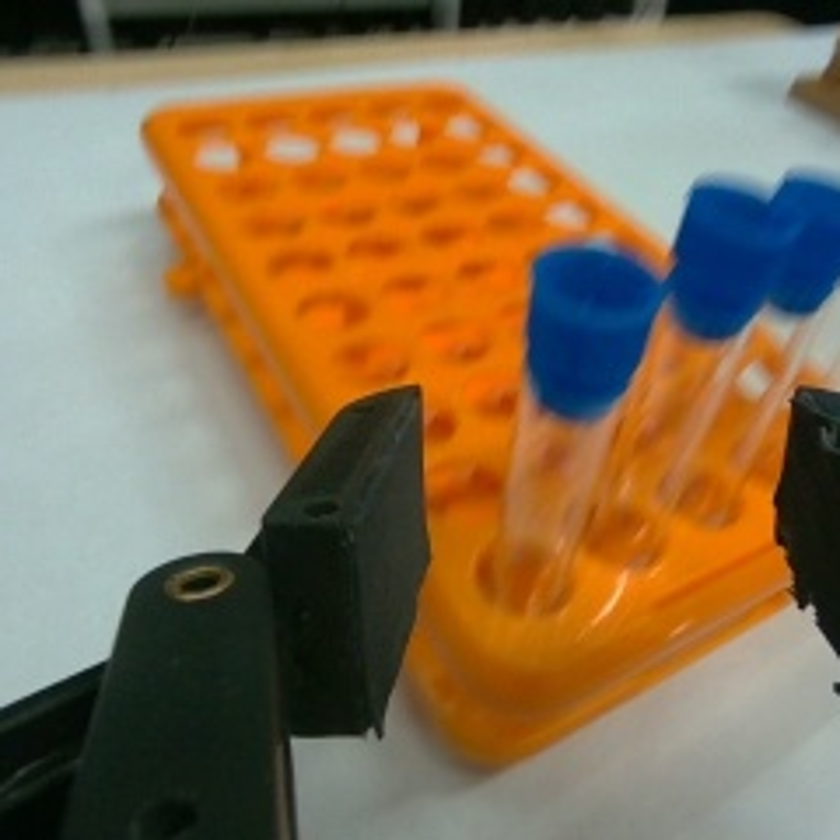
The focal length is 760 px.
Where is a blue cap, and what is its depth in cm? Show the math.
Pixel: (593, 292)
Endpoints: (582, 419), (602, 249)
Size in pixels = sqrt((602 - 582)**2 + (419 - 249)**2) = 171 px
True size ~ 2.1 cm
Distance from the camera = focal length * true size / size in pixels = 760 * 2.1 / 171 = 9.3 cm
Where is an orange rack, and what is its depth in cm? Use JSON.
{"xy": [362, 204], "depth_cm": 23.3}
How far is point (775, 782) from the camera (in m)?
0.17
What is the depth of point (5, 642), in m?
0.17
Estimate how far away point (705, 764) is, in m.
0.17
